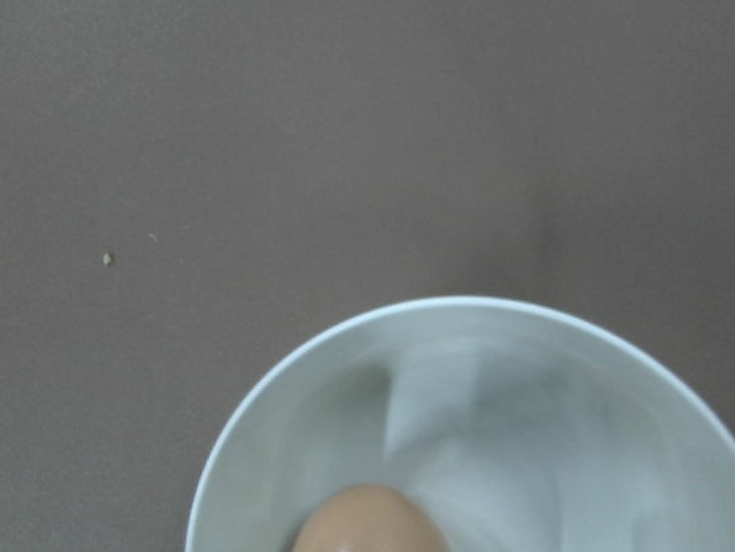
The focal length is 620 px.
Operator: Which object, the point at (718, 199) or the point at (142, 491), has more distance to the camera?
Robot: the point at (142, 491)
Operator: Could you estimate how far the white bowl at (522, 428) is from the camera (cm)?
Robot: 16.4 centimeters
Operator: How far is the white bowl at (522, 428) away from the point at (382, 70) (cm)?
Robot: 10.8 centimeters
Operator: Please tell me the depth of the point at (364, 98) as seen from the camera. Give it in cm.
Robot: 17.8 centimeters
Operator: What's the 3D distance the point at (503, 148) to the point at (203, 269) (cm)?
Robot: 9.5 centimeters
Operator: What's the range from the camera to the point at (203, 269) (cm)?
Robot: 18.7 centimeters
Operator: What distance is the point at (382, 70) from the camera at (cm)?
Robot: 17.8 centimeters
